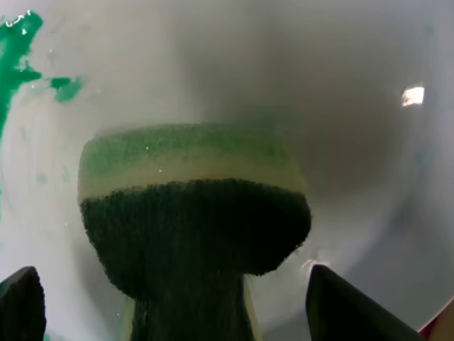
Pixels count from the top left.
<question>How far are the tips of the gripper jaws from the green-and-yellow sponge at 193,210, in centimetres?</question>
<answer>About 2.8 centimetres straight-line.</answer>
